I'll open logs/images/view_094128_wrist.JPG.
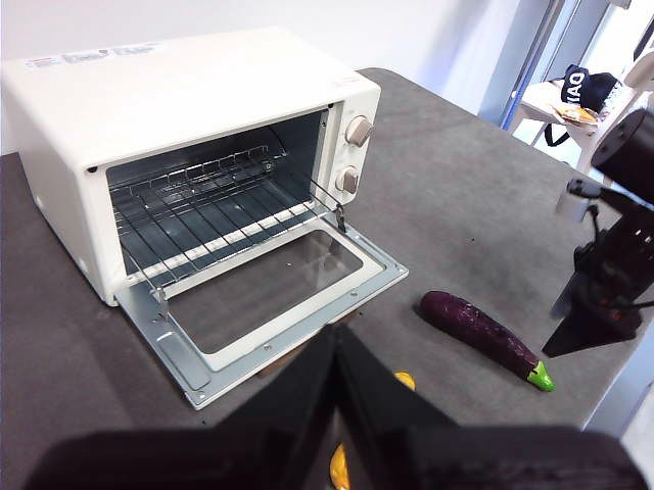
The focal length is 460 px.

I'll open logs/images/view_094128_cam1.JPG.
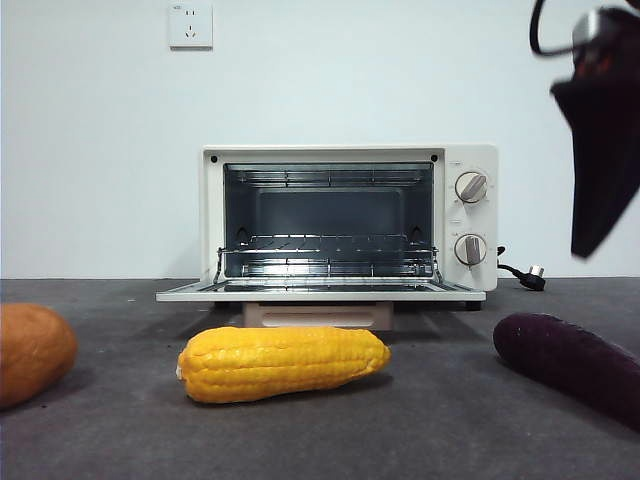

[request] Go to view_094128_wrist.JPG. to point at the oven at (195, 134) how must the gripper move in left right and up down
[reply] left: 12.9 centimeters; up: 1.7 centimeters
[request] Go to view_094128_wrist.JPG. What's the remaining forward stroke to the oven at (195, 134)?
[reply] roughly 33.1 centimeters
